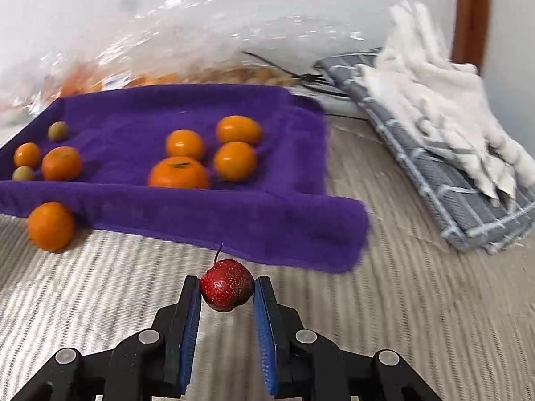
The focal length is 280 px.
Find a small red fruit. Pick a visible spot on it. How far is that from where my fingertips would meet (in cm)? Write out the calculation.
Where the fingertips would meet: pixel (229, 290), depth ≈ 12.9 cm
Small red fruit: pixel (225, 286), depth ≈ 10.9 cm
Ahead = object depth - fingertip depth = 10.9 - 12.9 = -2.0 cm
Right of the fingertips ≈ -0.2 cm
Down from the fingertips ≈ -0.8 cm
Total distance = sqrt(ahead^2 + right^2 + down^2) = sqrt((-2.0)^2 + (-0.2)^2 + (-0.8)^2) = 2.2 cm
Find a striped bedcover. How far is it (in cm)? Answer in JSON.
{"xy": [445, 335], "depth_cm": 12.0}
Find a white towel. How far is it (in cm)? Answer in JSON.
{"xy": [440, 90], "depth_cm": 18.7}
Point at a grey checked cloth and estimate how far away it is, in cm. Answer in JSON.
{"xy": [458, 197], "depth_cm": 16.5}
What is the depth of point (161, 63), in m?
0.372
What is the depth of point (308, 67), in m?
0.366
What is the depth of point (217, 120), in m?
0.298
